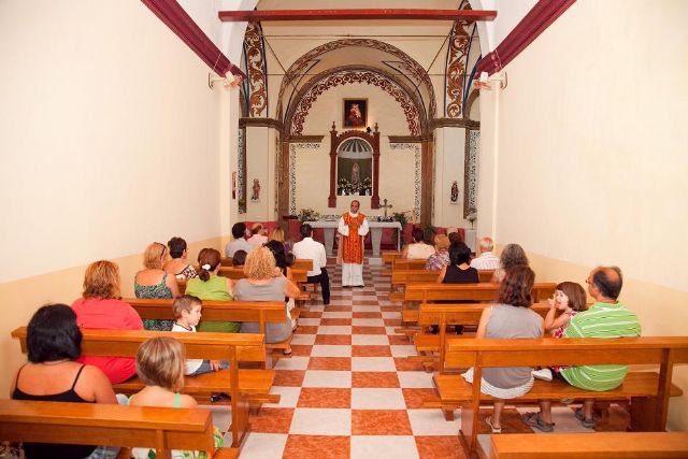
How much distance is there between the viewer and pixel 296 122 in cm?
1480

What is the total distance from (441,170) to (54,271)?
34.5 feet

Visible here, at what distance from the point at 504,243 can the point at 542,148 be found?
5.36 ft

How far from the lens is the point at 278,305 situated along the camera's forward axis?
371cm

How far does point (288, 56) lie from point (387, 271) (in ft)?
19.5

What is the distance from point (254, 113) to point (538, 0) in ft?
26.7

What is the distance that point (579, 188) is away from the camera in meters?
4.51

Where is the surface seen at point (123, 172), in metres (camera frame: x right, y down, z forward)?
(-2.00, -0.52, 4.52)

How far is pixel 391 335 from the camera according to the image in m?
5.71

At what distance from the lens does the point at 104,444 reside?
1901 millimetres

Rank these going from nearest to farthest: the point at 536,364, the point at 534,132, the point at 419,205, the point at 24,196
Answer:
1. the point at 536,364
2. the point at 24,196
3. the point at 534,132
4. the point at 419,205

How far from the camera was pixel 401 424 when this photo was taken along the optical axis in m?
3.44

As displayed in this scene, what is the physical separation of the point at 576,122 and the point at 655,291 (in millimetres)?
1859

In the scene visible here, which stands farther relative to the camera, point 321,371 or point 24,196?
point 321,371

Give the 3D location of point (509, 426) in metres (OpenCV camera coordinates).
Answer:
(1.11, 1.33, 3.37)

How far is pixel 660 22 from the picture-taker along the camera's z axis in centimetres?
335

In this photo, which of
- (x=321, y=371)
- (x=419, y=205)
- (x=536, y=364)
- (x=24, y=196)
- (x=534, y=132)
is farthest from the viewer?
(x=419, y=205)

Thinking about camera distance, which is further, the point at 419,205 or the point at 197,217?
the point at 419,205

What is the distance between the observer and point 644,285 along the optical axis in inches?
138

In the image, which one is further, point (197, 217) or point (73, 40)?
point (197, 217)

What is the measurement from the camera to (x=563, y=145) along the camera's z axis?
4863 mm

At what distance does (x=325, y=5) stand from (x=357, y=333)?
7892mm

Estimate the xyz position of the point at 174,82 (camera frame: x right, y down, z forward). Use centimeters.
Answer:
(-195, -170, 575)
